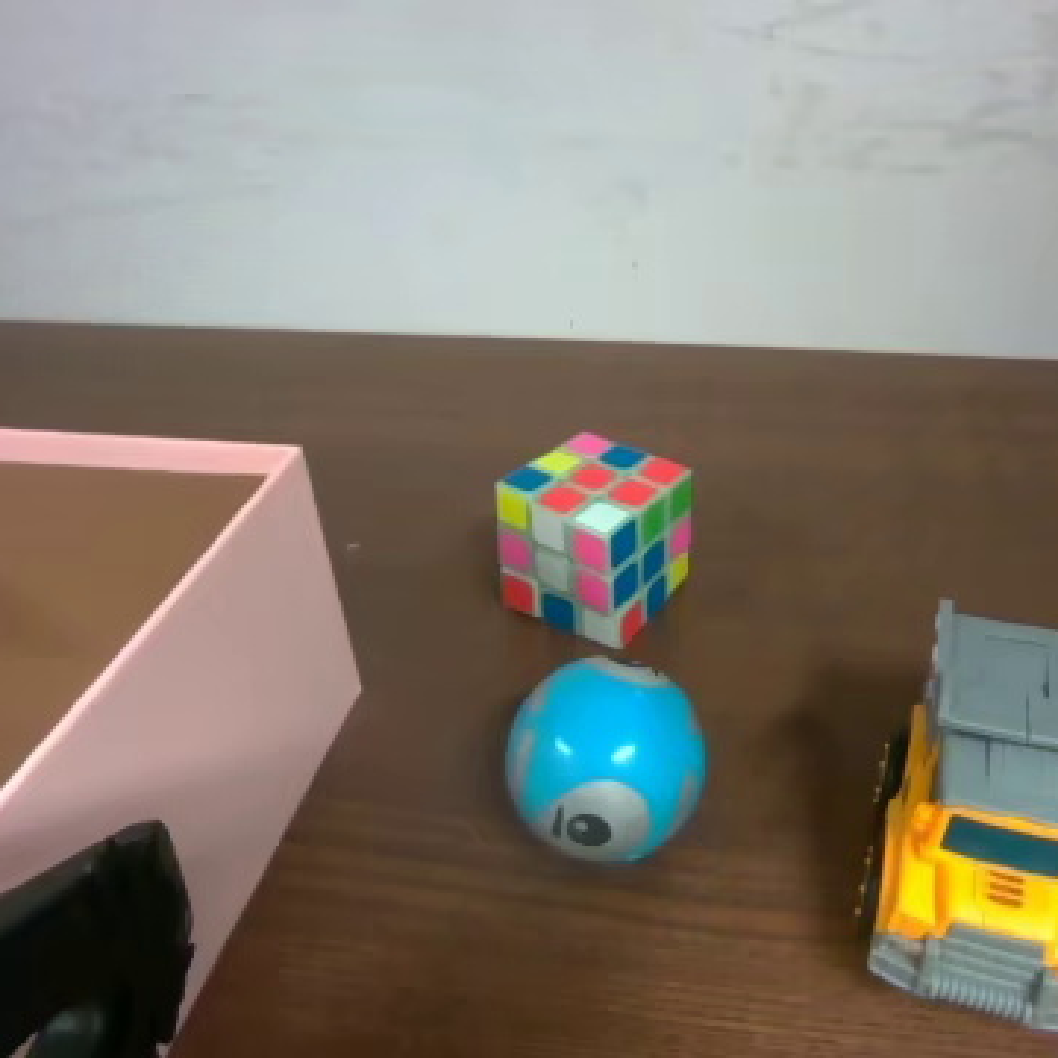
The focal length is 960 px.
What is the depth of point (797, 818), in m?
0.305
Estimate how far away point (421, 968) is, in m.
0.263
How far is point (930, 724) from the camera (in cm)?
26.1
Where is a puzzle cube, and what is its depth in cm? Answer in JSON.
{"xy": [601, 498], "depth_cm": 35.6}
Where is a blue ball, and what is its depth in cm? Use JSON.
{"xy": [606, 753], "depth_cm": 25.9}
